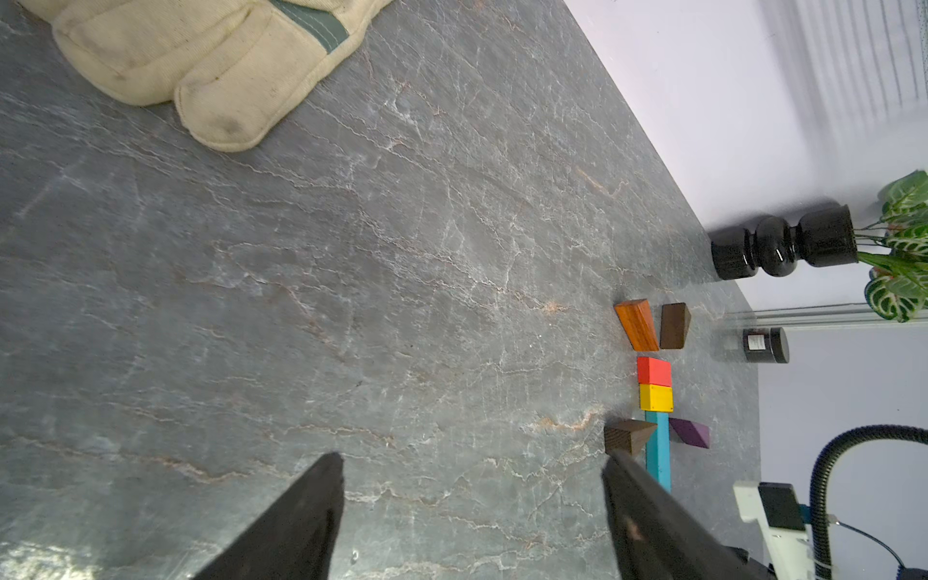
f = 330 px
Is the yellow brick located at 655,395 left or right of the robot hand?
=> Right
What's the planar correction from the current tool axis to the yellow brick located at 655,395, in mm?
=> 226mm right and 200mm down
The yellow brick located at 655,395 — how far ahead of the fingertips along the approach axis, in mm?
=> 233mm
